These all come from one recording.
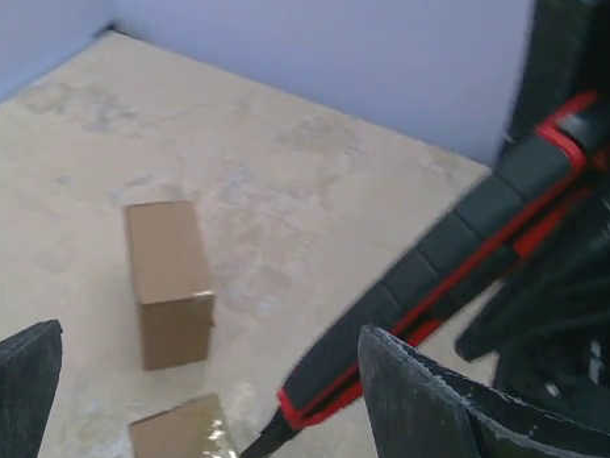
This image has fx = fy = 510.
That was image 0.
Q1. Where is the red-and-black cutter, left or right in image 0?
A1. right

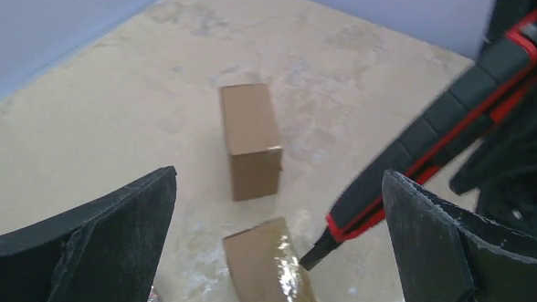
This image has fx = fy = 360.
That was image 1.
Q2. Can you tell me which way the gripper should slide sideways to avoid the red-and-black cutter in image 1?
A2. left

